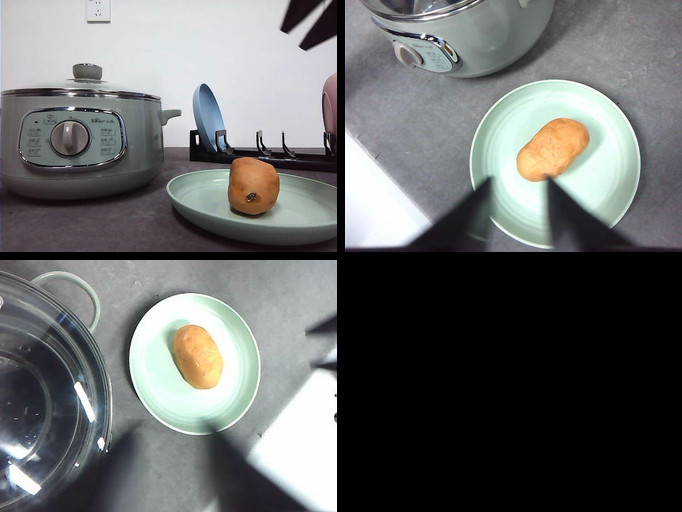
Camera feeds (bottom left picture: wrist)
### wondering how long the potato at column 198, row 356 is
Roughly 0.094 meters.

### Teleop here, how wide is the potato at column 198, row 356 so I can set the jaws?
Around 0.064 meters, I'd say.

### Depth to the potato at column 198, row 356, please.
It's 0.415 meters away.

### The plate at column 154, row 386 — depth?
Maybe 0.441 meters.

